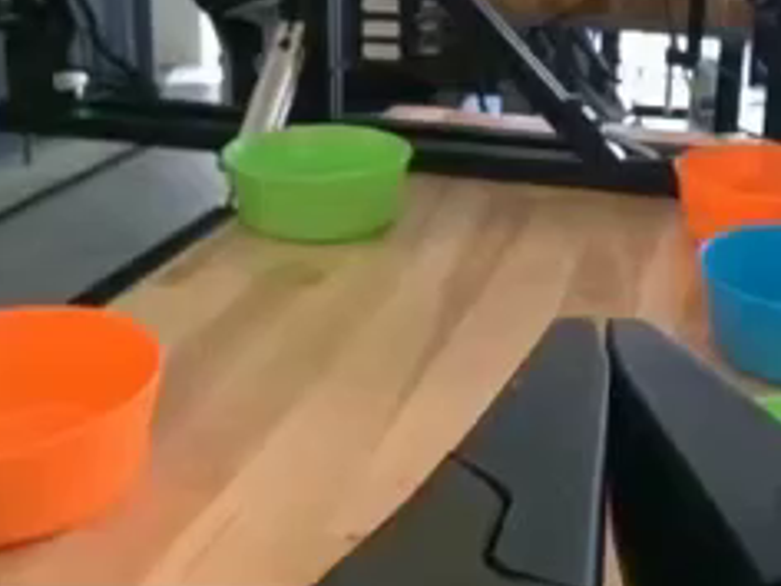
the green bowl located at <319, 170> aperture needed: 0.105 m
